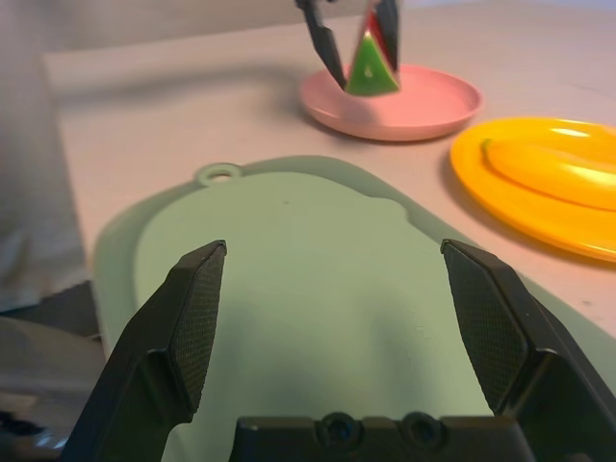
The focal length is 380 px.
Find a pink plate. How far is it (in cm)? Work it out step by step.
Location: (435, 105)
Endpoints: (302, 102), (481, 102)
Size in pixels = 481 - 302 = 179 px
True size ≈ 18.1 cm
Distance from the camera = focal length · true size / size in pixels = 380 · 18.1 / 179 = 38.4 cm
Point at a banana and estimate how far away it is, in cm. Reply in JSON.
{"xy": [563, 175], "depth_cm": 28.4}
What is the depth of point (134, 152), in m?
0.346
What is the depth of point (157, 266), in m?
0.239
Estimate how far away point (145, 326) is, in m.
0.084
